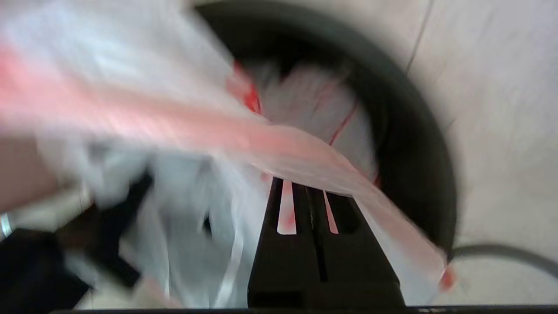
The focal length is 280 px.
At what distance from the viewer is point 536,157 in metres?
0.351

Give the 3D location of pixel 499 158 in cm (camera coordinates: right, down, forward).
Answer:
(28.9, 0.2, 36.5)

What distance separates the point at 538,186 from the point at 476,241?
0.355ft

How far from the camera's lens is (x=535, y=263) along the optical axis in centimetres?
39.1

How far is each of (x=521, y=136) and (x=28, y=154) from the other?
0.838m

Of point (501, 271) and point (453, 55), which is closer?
point (453, 55)

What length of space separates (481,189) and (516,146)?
0.069 meters

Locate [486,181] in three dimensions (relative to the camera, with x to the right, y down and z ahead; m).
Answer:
(0.283, 0.033, 0.379)

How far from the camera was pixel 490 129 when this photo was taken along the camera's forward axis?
35.7cm

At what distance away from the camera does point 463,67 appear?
1.132ft

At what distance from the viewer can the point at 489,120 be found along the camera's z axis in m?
0.354

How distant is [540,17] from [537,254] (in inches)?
12.15

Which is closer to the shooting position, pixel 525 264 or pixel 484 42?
pixel 484 42

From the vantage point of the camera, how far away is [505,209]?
0.383 metres

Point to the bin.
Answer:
[414,162]

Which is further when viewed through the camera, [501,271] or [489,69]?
[501,271]

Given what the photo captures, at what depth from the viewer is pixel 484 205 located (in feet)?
1.281

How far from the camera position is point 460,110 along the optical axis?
0.361 m
